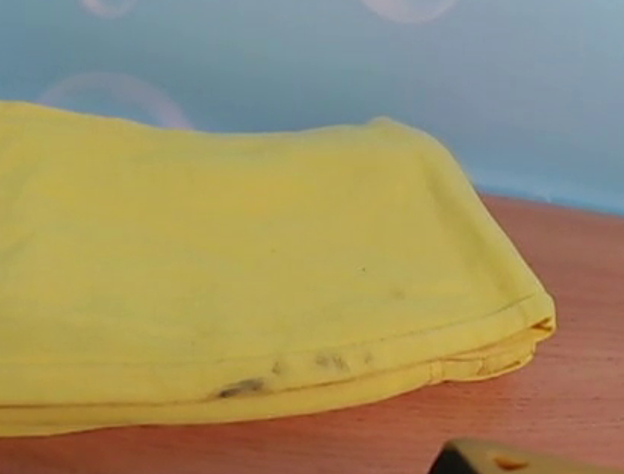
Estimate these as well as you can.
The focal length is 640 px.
- In this picture, how far from the camera is pixel (427, 320)?
- Close to 11.5in.
- Tell which is farther away: pixel (41, 5) or pixel (462, 358).
- That would be pixel (41, 5).
- From where this photo was taken, how far away is pixel (268, 379)?
- Approximately 10.0in.
- Let me know the depth of pixel (188, 165).
- The depth is 14.7in.
- depth of pixel (323, 332)
- The depth is 11.0in.
- Where along the depth axis is pixel (362, 473), counting from the camera?
- It's about 10.0in away.
